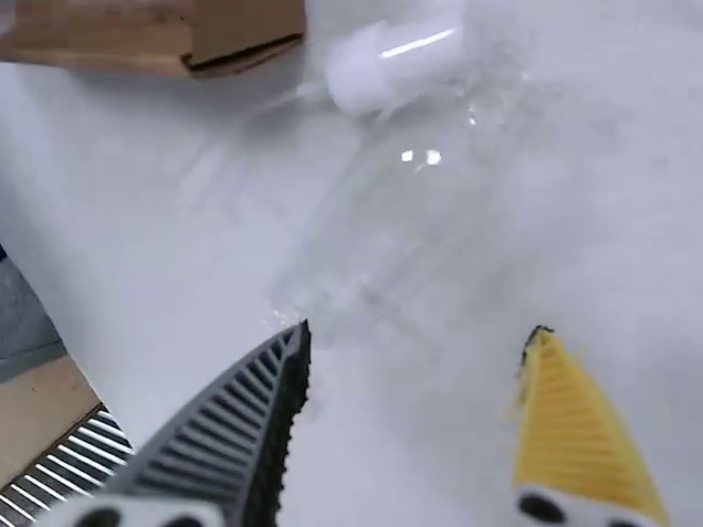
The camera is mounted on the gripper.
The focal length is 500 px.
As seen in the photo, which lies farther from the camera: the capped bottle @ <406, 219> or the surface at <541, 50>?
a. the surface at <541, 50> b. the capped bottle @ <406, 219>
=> b.
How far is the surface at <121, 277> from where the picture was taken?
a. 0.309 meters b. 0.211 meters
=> a.
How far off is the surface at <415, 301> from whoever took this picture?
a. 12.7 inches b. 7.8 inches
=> b.
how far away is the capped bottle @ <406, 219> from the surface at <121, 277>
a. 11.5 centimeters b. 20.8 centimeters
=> b.
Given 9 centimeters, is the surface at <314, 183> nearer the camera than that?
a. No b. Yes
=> a.
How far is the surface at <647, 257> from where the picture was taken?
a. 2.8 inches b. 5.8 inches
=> b.
